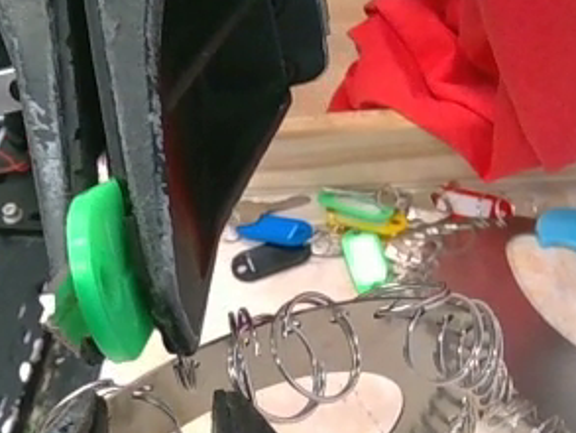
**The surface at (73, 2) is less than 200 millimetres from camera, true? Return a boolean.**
True

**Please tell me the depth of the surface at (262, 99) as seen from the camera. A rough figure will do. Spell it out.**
One hundred fifty-nine millimetres

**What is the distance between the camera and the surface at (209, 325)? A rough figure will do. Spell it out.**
Four hundred thirty-six millimetres

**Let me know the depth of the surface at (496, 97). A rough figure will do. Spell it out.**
Four hundred forty-seven millimetres

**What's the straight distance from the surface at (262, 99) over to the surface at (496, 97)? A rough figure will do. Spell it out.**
Three hundred thirteen millimetres

